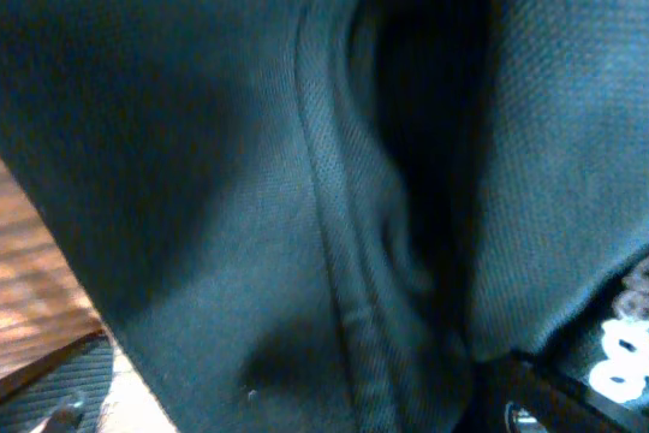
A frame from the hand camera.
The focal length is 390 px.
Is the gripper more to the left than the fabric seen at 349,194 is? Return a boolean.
True

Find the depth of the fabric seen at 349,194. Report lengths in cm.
8.6 centimeters

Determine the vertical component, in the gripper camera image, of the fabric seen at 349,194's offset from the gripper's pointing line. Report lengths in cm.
3.9 centimeters up

